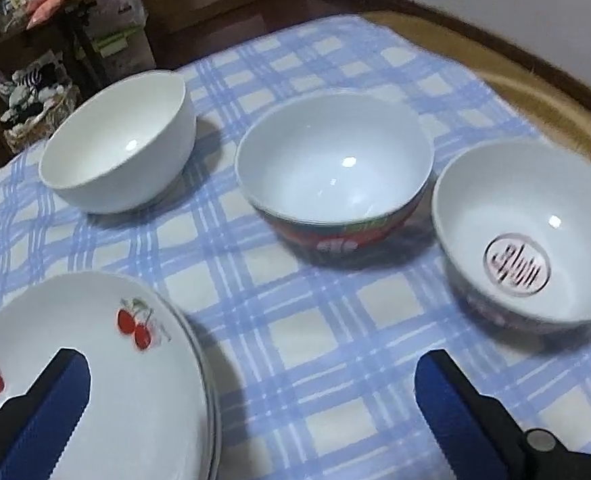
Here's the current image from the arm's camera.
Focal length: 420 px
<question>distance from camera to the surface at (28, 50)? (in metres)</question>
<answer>Roughly 1.223 metres from the viewpoint.</answer>
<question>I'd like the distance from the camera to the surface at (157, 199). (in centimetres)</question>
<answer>Roughly 30.9 centimetres from the viewpoint.</answer>
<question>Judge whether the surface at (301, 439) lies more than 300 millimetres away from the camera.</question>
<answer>no</answer>
